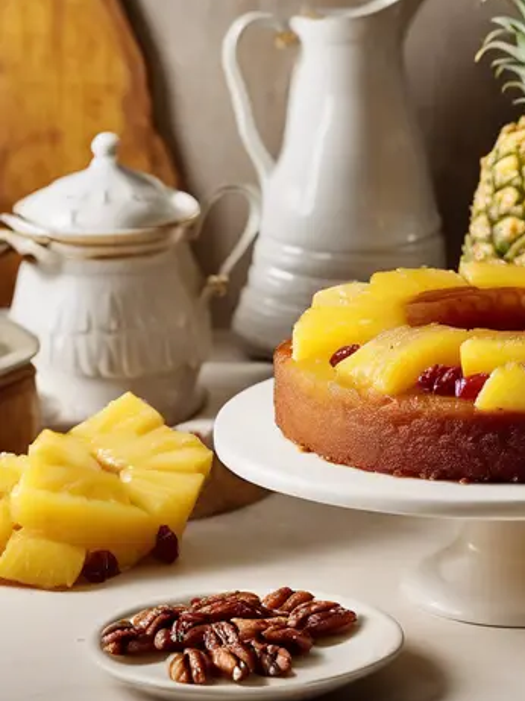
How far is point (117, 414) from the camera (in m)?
1.755
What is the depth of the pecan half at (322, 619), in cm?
157.5
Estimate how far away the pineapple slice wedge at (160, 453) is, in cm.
172.9
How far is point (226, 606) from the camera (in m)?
1.590
